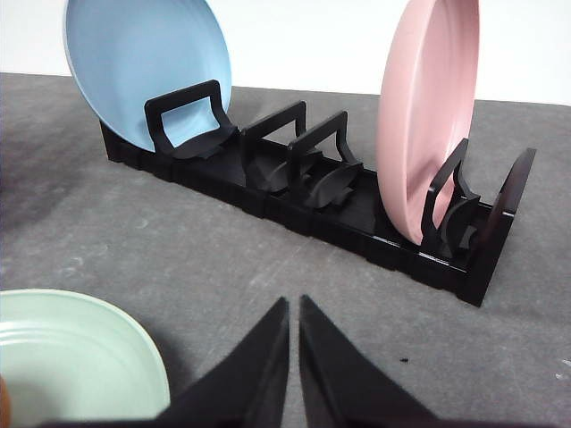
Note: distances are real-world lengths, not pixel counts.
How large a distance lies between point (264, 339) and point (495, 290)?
26.3 cm

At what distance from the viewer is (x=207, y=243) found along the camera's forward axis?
337 mm

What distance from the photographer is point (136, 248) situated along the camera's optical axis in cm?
32.9

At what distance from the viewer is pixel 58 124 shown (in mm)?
535

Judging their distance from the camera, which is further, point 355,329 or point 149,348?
point 355,329

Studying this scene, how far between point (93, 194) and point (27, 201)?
0.06 m

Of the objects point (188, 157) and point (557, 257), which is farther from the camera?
point (188, 157)

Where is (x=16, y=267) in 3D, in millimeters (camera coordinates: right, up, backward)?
(-200, -40, -306)

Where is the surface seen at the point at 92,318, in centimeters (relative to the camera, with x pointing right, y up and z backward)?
(-11.4, -6.2, -24.2)

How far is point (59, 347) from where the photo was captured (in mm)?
240

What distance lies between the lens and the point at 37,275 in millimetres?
300

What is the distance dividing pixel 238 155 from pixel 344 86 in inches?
12.25

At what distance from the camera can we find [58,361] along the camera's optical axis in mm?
233

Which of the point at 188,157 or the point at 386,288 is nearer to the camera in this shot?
the point at 386,288

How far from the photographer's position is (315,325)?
10.2 centimetres

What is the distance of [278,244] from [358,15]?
452 millimetres

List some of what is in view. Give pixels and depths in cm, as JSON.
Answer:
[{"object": "pink plate", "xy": [426, 116], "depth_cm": 34.5}]

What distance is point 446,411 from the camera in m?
0.22
